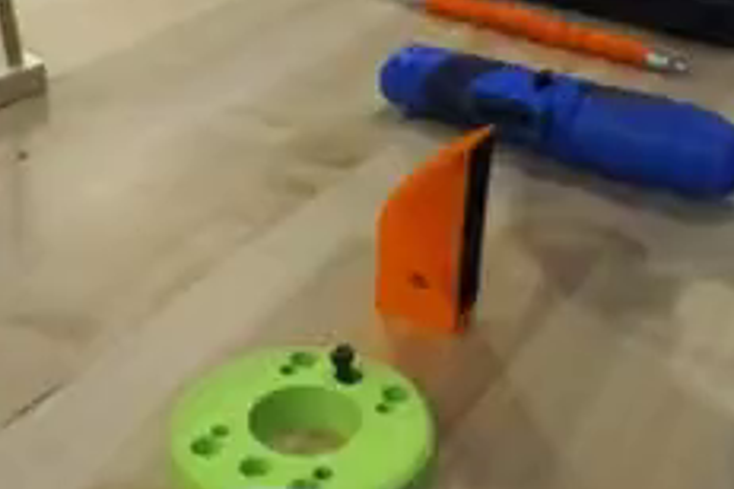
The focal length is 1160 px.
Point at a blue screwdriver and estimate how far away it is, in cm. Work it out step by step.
Location: (643, 138)
Endpoints: (572, 165), (592, 85)
Span in the image = √((592 − 572)² + (165 − 85)²) = 82 px
True span ≈ 4.2 cm
Distance = focal length × true span / span in the image = 1160 × 4.2 / 82 = 59.4 cm
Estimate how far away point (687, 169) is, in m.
0.579
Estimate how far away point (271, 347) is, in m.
0.460
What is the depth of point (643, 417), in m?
0.451
